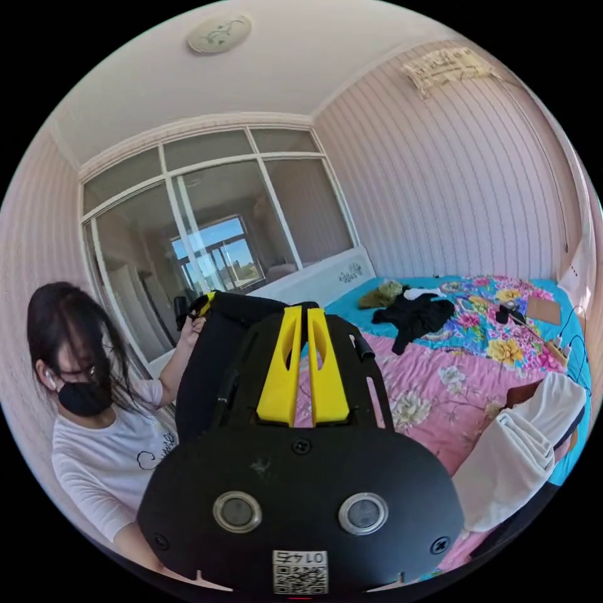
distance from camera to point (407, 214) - 1.69 m
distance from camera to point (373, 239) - 2.25 m
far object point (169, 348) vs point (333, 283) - point (333, 283)
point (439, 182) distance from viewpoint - 1.20 m
